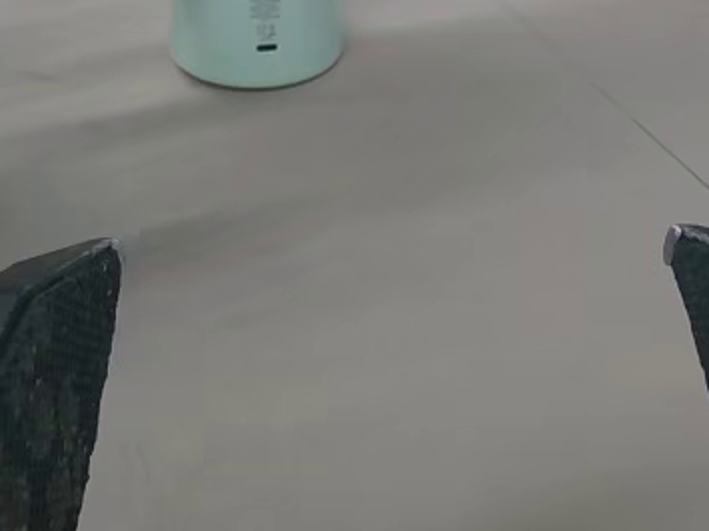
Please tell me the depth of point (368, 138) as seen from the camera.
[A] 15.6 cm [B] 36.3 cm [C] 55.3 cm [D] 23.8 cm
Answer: [B]
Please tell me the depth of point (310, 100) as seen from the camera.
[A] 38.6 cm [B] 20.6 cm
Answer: [A]
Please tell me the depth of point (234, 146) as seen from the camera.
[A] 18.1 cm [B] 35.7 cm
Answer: [B]
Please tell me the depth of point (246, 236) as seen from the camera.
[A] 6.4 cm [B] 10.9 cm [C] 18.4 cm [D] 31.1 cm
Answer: [D]
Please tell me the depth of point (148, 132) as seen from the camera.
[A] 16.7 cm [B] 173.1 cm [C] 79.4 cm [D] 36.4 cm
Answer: [D]
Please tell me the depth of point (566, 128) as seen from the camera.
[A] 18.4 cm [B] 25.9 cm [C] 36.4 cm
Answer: [C]
